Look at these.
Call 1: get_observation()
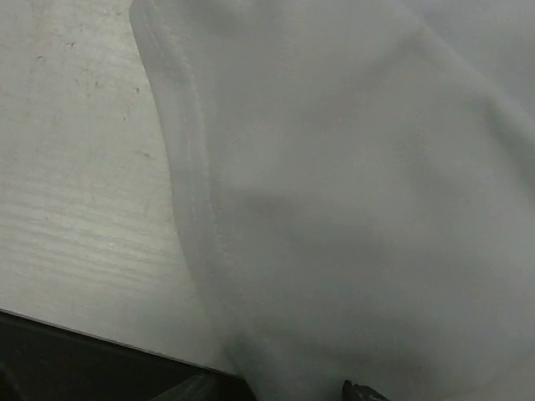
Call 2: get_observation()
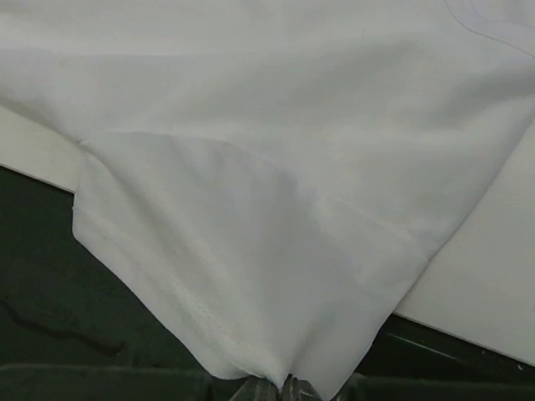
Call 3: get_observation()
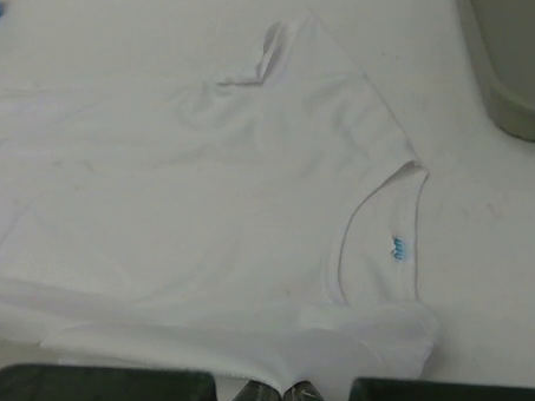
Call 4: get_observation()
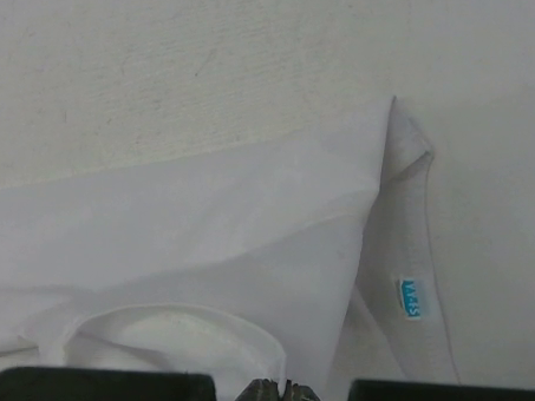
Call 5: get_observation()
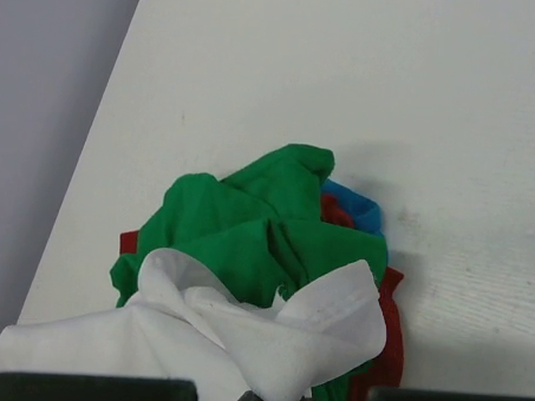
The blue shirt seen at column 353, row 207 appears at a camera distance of 34 cm.
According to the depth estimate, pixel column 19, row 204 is 65 cm from the camera.
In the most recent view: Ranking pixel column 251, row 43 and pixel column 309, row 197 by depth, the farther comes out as pixel column 251, row 43.
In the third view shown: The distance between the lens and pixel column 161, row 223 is 38 cm.
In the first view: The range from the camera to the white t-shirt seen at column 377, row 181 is 15 cm.
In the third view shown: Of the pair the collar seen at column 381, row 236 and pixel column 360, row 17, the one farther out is pixel column 360, row 17.
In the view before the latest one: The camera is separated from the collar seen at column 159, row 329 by 27 cm.
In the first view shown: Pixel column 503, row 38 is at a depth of 13 cm.
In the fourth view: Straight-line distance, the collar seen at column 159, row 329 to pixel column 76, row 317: 5 cm.
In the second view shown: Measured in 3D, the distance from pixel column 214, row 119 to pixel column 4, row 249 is 13 cm.
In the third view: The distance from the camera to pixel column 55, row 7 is 46 cm.
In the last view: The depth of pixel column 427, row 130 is 32 cm.
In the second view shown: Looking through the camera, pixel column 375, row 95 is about 22 cm away.
